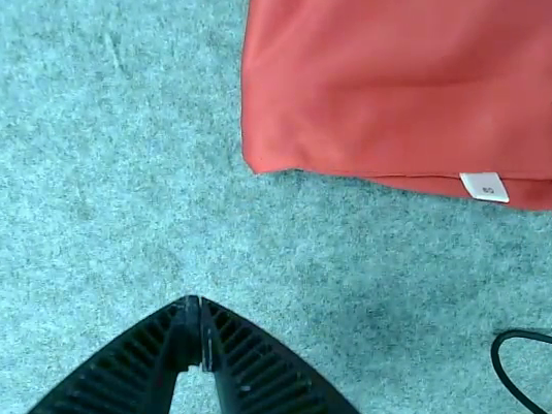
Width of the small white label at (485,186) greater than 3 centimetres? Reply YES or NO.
NO
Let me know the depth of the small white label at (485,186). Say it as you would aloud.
twenty-one centimetres
